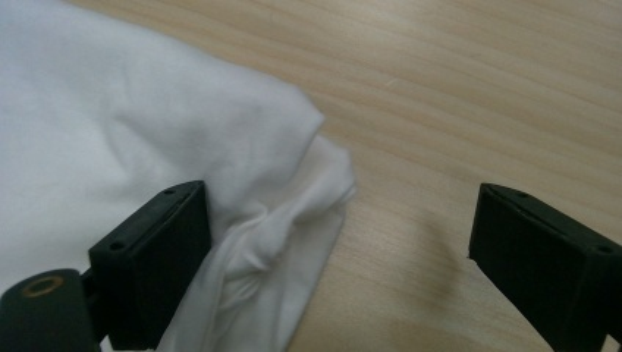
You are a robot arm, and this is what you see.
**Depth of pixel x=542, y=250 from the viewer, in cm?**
Roughly 7.0 cm

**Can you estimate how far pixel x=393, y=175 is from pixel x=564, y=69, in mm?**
Roughly 99 mm

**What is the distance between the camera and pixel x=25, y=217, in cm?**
Roughly 8.6 cm

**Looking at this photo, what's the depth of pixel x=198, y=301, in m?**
Roughly 0.081 m

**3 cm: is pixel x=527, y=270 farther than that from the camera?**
Yes

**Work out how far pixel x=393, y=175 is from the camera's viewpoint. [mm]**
Roughly 120 mm

